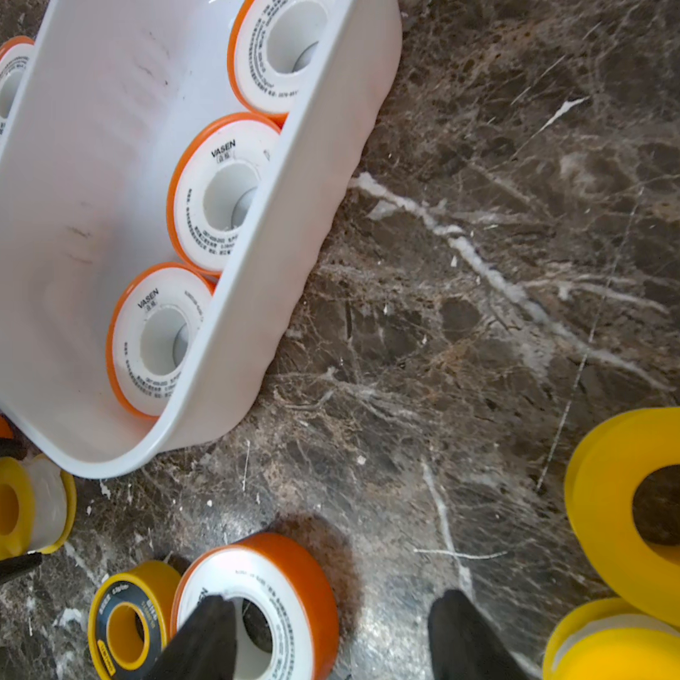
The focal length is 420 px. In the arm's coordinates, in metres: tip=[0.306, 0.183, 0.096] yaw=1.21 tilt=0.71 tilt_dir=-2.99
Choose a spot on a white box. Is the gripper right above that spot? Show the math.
White box: at (306, 260)
Going straight down, the gripper lands at: (414, 534)
Error right in the image ~ -0.043 m
Error up in the image ~ 0.110 m
Image right, in the arm's axes = (cos(yaw), sin(yaw)) = (cos(1.21), sin(1.21)) = (0.353, 0.936)
Image up, in the arm's axes = (-sin(yaw), cos(yaw)) = (-0.936, 0.353)
Move = error right * image right + error up * image up = -0.043 * (0.353, 0.936) + 0.110 * (-0.936, 0.353) = (-0.118, -0.001) m
Target = tip + move = (0.306, 0.183) + (-0.118, -0.001) = (0.188, 0.182) m
Distance to move = sqrt((-0.118)**2 + (-0.001)**2) = 0.118 m
Lined up (within 0.02 m)? 0.118 >= 0.02, so no
